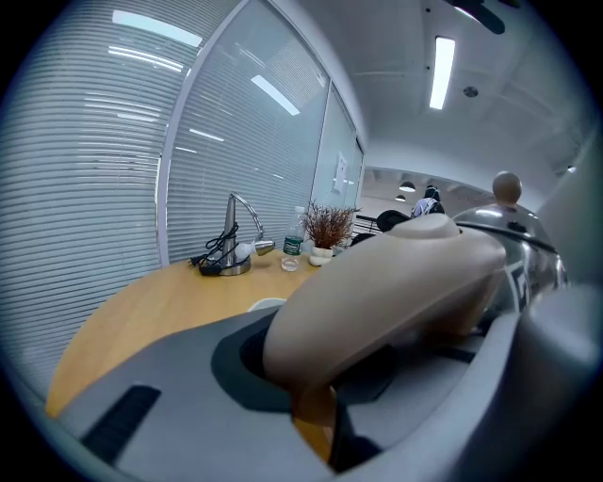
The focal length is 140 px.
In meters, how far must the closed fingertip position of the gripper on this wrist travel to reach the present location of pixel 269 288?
0.301

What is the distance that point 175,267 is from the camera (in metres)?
0.364

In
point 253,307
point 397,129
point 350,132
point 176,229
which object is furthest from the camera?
point 397,129

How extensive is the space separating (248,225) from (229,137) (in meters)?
0.457

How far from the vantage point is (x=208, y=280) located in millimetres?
355

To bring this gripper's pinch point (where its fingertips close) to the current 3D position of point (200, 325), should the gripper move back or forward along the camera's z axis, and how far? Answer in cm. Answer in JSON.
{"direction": "forward", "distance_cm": 10.2}

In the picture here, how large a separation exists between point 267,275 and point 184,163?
0.536 metres

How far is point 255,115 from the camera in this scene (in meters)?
0.585

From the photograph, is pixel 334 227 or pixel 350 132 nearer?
pixel 334 227

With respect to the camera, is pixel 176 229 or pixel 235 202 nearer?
pixel 235 202

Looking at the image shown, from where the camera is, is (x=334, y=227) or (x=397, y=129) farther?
(x=397, y=129)

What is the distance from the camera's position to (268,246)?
0.435 m

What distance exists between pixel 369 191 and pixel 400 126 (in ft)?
6.086

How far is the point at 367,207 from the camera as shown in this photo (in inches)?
152.18

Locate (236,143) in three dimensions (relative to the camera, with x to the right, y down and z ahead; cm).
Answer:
(-31.2, -46.2, 57.0)

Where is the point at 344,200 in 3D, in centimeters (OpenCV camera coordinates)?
(67.9, -62.5, 219.1)

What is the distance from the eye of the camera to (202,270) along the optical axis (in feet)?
1.194

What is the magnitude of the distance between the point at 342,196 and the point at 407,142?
2.134m

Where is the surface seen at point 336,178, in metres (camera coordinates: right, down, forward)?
(0.438, -0.776, 1.685)

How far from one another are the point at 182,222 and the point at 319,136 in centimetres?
126.7

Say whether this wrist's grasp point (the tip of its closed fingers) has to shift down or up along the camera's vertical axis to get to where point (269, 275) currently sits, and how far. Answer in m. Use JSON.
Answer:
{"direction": "down", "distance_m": 0.065}

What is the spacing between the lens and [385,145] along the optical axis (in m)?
2.492

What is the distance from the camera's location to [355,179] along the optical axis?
2589 mm

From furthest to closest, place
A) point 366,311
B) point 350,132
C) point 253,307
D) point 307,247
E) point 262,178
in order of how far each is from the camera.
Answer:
point 350,132, point 307,247, point 262,178, point 253,307, point 366,311

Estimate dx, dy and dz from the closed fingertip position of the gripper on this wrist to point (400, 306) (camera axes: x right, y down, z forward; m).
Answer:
(0.030, -0.028, -0.065)

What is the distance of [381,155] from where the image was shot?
2606mm

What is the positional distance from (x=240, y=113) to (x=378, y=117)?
3469 millimetres
